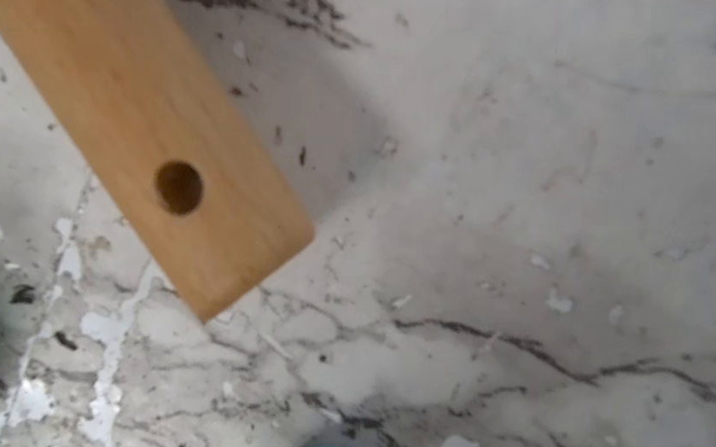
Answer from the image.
Let me know the depth of the spot at pixel (163, 221).
(A) 8 centimetres
(B) 5 centimetres
Answer: (A)
What's the depth of the spot at pixel (664, 119) in this frame?
(A) 21 centimetres
(B) 14 centimetres
(C) 10 centimetres
Answer: (C)
What's the camera depth reading for the spot at pixel (522, 236)?
(A) 22 centimetres
(B) 10 centimetres
(C) 5 centimetres
(D) 2 centimetres
Answer: (B)
Compute the depth of the spot at pixel (205, 18) in camera coordinates.
(A) 5 centimetres
(B) 2 centimetres
(C) 10 centimetres
(D) 1 centimetre
Answer: (C)
From where this photo was taken, how far away is the spot at pixel (248, 366)?
(A) 20 centimetres
(B) 11 centimetres
Answer: (B)
